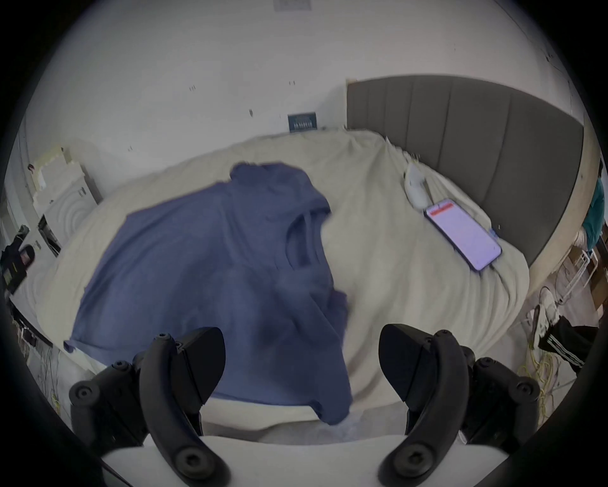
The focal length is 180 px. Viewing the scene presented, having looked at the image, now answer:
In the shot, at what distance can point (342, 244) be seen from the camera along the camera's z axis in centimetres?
26.5

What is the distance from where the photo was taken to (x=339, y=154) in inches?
19.86

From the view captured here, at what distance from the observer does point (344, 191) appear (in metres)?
0.36

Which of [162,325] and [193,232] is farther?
[193,232]

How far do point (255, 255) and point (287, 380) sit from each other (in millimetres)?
178

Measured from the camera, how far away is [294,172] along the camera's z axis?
0.42 m

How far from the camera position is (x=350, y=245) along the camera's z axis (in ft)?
0.86

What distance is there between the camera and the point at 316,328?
0.17m

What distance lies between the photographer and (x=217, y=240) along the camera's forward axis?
29.5cm

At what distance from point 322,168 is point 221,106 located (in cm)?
92.4

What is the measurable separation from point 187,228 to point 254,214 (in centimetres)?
15.5

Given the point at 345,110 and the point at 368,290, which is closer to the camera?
the point at 368,290

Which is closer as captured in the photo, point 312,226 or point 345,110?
point 312,226

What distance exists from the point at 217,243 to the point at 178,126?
3.731 feet

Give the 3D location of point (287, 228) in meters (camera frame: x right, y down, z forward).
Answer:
(-0.028, -0.025, 0.292)

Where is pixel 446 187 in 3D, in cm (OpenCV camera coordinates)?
(31.3, -12.6, 30.5)

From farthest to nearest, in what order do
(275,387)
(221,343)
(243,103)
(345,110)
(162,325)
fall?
(345,110)
(243,103)
(162,325)
(275,387)
(221,343)

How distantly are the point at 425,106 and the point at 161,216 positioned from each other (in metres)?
0.77

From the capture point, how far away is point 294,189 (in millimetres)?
378

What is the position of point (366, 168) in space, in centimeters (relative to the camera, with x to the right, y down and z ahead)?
(15.8, -19.2, 41.7)

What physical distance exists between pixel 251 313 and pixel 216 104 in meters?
1.21

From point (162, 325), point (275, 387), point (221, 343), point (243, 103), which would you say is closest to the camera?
point (221, 343)

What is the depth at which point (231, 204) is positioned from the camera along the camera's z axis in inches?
14.17
